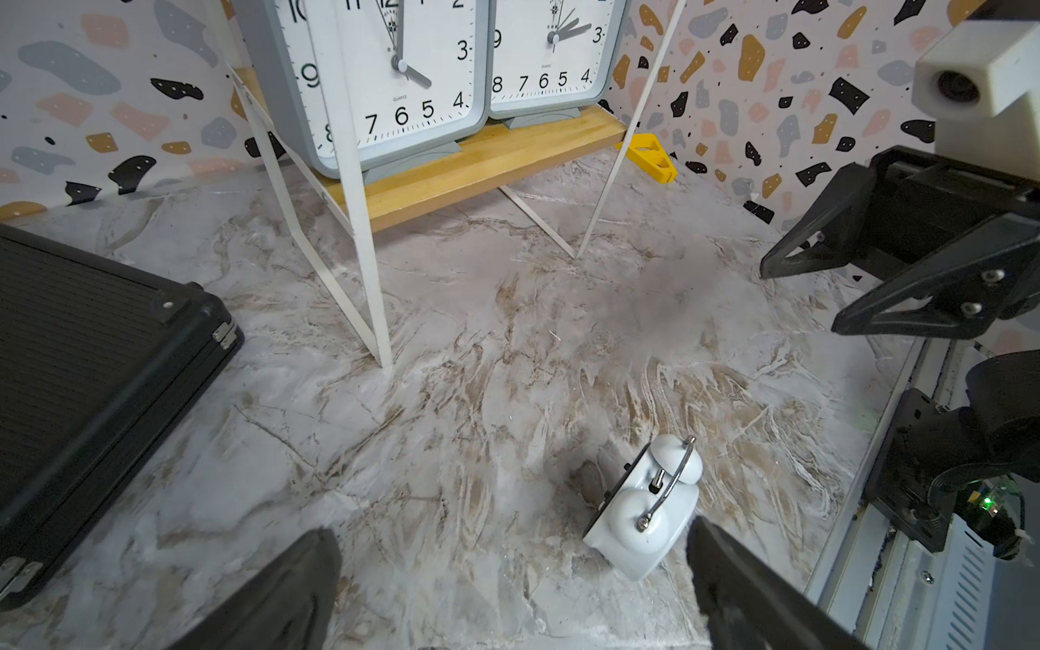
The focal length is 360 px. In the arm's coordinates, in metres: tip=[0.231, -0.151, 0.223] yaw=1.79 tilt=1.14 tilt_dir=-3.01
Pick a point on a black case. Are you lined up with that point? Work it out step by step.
Black case: pixel (117, 342)
Where the gripper would land if lowered vertically: (457, 605)
Error right in the picture ~ -0.256 m
Error up in the picture ~ 0.137 m
Picture right, in the arm's axes = (cos(yaw), sin(yaw)) = (cos(1.79), sin(1.79)) = (-0.217, 0.976)
Picture up, in the arm's axes = (-sin(yaw), cos(yaw)) = (-0.976, -0.217)
Move = error right * picture right + error up * picture up = -0.256 * (-0.217, 0.976) + 0.137 * (-0.976, -0.217) = (-0.078, -0.280) m
New position = tip + move = (0.231, -0.151) + (-0.078, -0.280) = (0.153, -0.431) m
Length of the move = sqrt((-0.078)**2 + (-0.280)**2) = 0.291 m
Lined up (within 0.02 m)? 0.291 >= 0.02, so no
